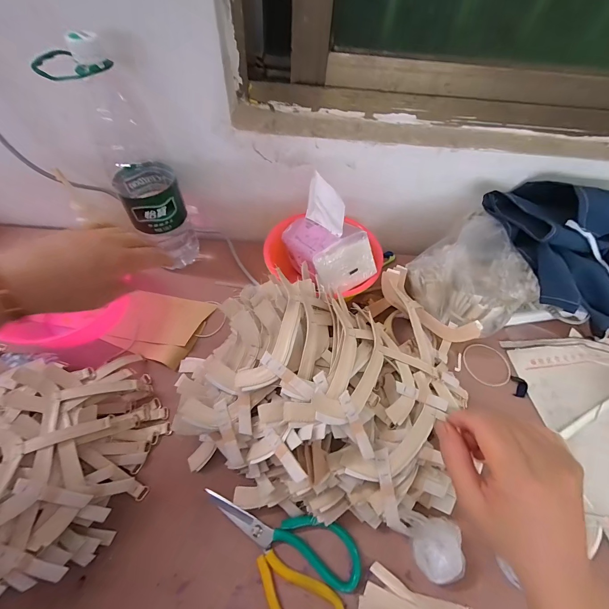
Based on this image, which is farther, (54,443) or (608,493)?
(608,493)

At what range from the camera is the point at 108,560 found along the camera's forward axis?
34.0 cm

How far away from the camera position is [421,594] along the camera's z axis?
33.8 centimetres

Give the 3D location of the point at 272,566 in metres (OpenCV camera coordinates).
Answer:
(-0.036, 0.290, 0.339)

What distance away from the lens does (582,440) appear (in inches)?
17.35

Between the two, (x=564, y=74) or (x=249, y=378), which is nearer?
(x=249, y=378)

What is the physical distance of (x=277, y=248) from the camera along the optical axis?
51.0 cm

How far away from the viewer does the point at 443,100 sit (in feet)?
1.478

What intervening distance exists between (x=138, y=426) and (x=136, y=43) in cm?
47.0

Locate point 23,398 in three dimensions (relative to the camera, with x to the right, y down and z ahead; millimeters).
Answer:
(-325, 109, 356)

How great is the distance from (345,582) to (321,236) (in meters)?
0.420

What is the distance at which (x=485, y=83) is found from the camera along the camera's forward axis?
1.436 ft

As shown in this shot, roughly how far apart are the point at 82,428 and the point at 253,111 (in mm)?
478

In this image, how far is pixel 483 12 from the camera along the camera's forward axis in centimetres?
40.2

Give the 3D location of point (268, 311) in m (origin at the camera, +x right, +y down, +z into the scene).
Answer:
(-0.042, 0.009, 0.362)

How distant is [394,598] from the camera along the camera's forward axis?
0.333 meters

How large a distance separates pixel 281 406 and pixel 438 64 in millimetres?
492

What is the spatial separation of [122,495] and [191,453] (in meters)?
0.084

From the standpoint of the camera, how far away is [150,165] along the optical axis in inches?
16.89

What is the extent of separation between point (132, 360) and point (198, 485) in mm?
199
